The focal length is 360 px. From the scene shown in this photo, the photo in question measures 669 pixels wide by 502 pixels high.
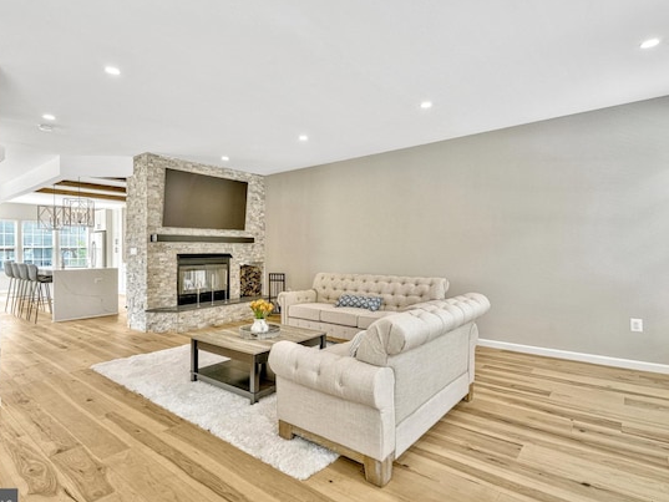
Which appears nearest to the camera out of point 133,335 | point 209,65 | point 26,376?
point 209,65

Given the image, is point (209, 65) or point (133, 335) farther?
point (133, 335)

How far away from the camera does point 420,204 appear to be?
17.2ft

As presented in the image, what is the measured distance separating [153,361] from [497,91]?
4.52 meters

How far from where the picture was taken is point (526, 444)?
7.85ft

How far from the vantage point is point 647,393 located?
3231 mm

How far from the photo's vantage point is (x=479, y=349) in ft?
15.1

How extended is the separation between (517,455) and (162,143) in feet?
17.6

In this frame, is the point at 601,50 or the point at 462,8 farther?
the point at 601,50

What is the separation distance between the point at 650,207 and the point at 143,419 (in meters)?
5.07

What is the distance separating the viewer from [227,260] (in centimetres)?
679

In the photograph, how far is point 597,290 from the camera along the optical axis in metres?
4.00

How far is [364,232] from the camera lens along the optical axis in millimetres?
5831

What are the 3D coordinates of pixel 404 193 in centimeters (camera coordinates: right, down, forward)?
(103, -85, 538)

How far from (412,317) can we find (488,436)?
1108mm

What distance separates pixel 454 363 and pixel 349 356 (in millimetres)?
1026

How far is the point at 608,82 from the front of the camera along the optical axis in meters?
3.34

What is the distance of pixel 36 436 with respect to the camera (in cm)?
245

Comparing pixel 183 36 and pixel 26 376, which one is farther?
pixel 26 376

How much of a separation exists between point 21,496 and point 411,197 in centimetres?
487

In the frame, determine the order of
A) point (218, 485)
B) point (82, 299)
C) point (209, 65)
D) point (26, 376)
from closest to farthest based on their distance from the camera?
point (218, 485) → point (209, 65) → point (26, 376) → point (82, 299)

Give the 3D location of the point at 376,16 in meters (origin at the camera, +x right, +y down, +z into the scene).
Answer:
(0.27, -1.52, 2.36)

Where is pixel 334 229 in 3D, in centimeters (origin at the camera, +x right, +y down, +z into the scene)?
(0, -36, 622)
